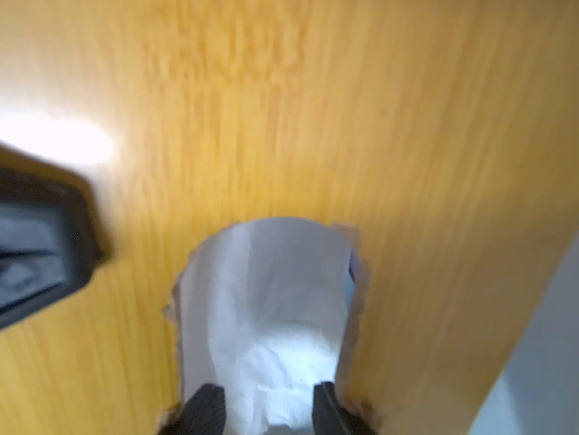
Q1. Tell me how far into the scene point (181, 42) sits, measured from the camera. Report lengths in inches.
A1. Approximately 1.9 in.

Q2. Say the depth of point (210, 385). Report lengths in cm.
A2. Approximately 8.5 cm.

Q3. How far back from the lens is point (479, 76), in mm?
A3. Approximately 55 mm.

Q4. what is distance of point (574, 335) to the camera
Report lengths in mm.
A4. Approximately 173 mm.

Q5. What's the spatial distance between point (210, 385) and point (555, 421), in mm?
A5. Approximately 184 mm.

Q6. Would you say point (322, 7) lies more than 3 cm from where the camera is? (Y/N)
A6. Y.

